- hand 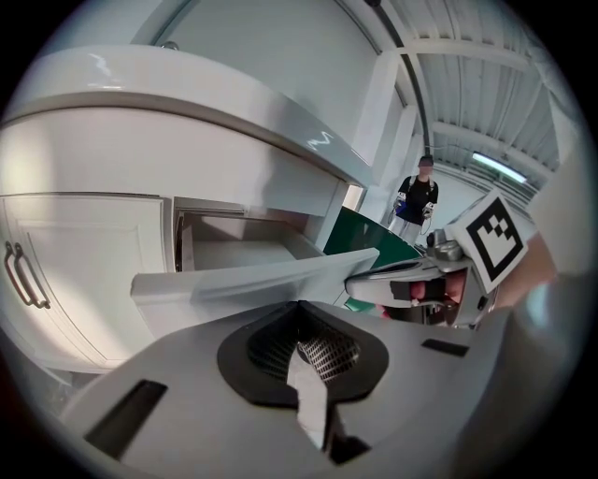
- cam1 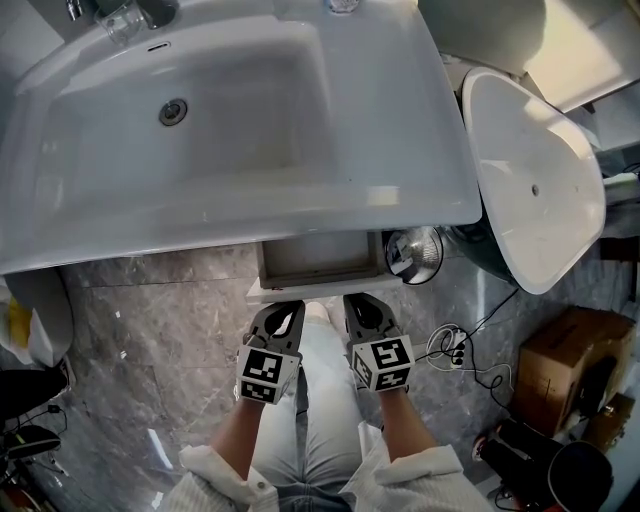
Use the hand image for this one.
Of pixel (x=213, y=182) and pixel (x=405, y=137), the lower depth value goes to pixel (x=213, y=182).
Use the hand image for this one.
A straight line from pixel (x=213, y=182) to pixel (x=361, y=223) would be 41.6 cm long.
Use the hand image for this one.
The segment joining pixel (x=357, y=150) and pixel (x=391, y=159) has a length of 98.5 cm.
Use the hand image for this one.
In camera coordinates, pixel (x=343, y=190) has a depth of 30.4 cm.
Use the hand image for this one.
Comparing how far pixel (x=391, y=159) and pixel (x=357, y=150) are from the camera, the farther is pixel (x=391, y=159).
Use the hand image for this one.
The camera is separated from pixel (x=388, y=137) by 141.5 cm.
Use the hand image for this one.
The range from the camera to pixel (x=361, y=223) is 43.0 cm.
